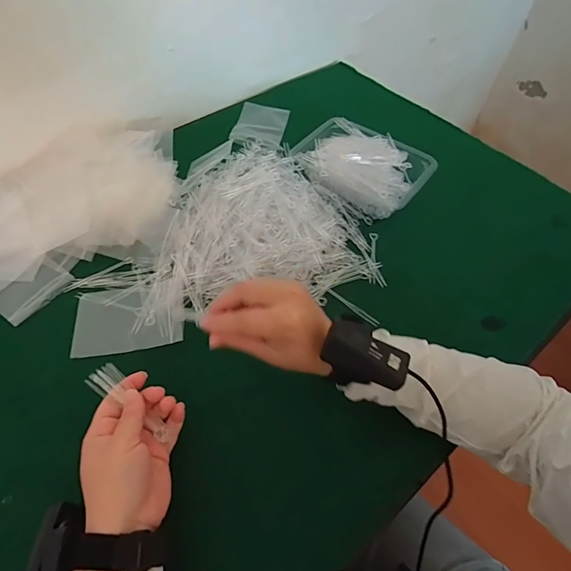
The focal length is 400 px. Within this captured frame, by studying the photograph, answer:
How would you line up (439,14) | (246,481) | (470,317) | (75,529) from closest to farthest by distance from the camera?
(75,529)
(246,481)
(470,317)
(439,14)

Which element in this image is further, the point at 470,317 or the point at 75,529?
the point at 470,317

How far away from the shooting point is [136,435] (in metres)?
0.322

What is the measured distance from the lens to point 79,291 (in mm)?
467

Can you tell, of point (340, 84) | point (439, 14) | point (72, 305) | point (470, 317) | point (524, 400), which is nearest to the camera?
point (524, 400)

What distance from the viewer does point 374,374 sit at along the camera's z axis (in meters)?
0.316

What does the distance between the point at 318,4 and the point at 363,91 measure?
0.171 meters

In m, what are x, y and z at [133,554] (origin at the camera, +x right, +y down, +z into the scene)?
(-0.109, 0.192, 0.282)

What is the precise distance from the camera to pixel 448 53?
3.561 feet

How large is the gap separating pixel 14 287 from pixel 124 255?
0.128 metres

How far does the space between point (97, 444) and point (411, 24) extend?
1191mm

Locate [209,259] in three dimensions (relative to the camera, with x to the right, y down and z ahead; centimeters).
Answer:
(-9.1, -3.1, 47.6)

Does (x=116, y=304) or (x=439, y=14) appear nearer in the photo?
(x=116, y=304)

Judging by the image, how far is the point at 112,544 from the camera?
0.279 metres

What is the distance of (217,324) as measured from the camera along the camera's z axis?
32.7 cm

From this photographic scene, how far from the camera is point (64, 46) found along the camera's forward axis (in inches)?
21.76

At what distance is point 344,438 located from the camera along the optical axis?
0.387m

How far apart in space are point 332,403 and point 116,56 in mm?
571

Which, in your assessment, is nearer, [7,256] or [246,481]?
[246,481]

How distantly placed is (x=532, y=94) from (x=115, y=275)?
1.487 metres

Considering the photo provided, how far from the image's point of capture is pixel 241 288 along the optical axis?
32.7 centimetres

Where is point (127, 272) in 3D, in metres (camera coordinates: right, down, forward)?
(-0.194, -0.016, 0.488)

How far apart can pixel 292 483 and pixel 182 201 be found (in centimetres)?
36.0
